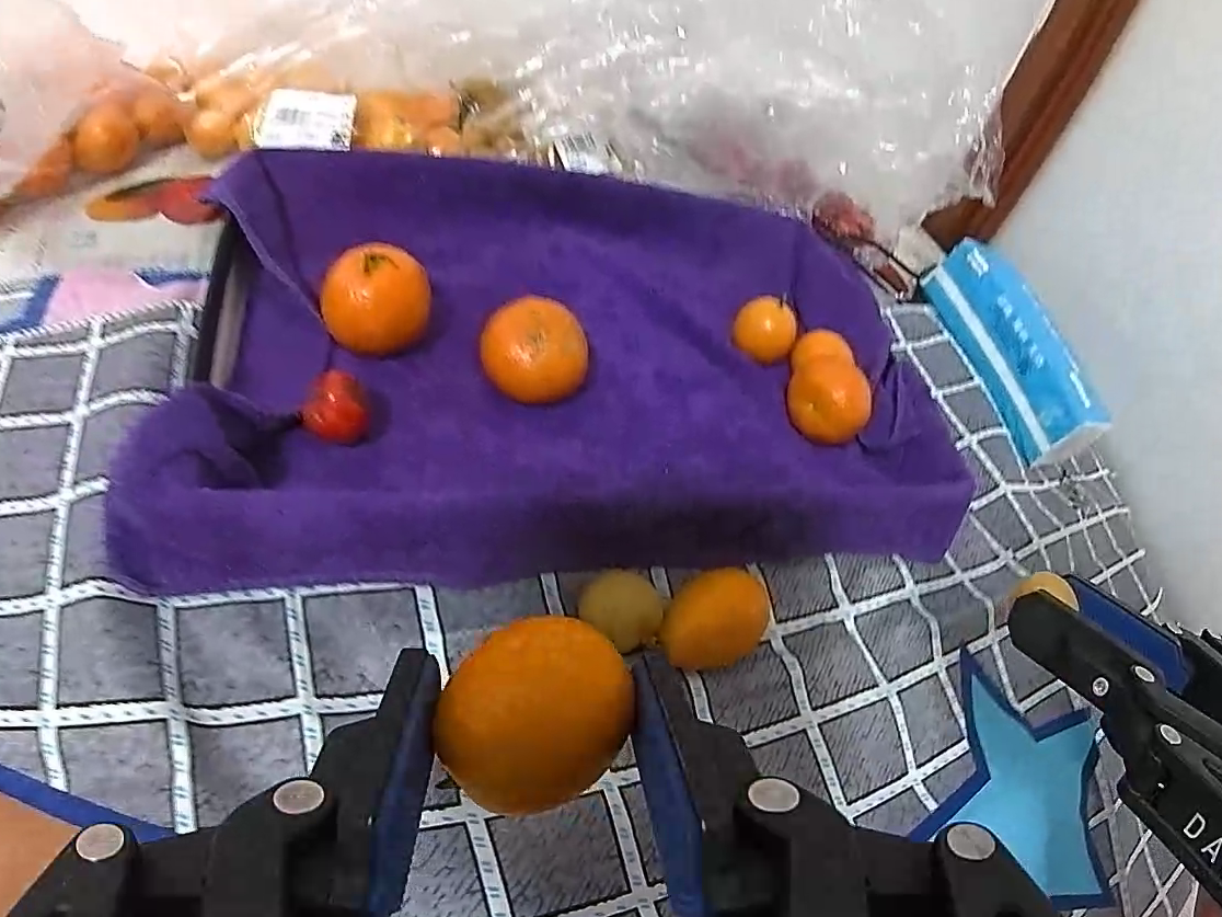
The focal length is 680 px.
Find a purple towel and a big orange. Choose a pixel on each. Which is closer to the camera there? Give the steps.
Purple towel: at (675, 456), depth ≈ 27.1 cm
Big orange: at (534, 342), depth ≈ 24.5 cm
Comparison: 24.5 < 27.1
Closer: big orange
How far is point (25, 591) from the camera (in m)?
0.17
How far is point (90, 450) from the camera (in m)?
0.20
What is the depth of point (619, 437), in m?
0.27
